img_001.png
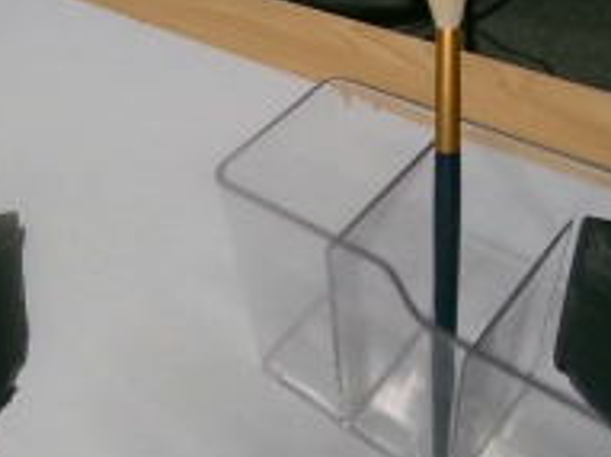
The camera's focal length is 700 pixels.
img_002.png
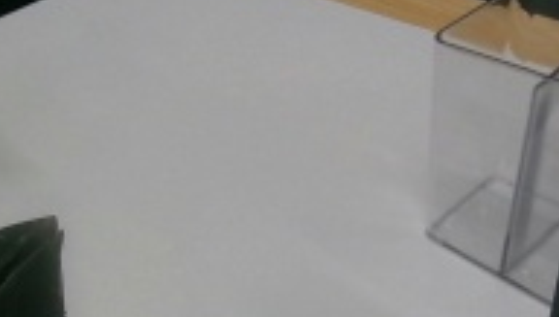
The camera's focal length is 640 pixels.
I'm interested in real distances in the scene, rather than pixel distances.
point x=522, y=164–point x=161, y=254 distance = 17.0 cm
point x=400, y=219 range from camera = 31.1 cm
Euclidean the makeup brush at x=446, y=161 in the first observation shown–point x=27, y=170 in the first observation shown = 25.6 cm
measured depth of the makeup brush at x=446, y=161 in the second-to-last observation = 20.9 cm
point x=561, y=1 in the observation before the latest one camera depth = 162.5 cm
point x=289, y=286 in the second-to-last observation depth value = 21.4 cm
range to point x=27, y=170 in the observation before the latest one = 37.3 cm
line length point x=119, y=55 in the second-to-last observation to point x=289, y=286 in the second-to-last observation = 29.4 cm
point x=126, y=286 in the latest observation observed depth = 29.4 cm
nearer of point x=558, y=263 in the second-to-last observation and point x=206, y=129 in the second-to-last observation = point x=558, y=263 in the second-to-last observation
